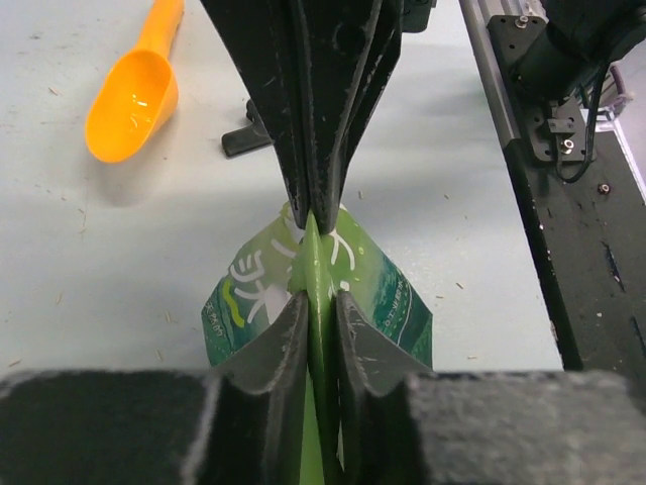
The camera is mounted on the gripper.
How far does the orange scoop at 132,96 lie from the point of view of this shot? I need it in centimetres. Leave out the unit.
35.9

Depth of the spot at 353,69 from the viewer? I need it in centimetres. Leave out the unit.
11.3

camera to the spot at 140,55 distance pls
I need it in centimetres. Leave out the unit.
34.7

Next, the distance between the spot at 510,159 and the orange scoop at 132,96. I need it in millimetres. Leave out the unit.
375

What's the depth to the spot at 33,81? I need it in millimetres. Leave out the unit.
376

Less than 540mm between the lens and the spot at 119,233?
yep

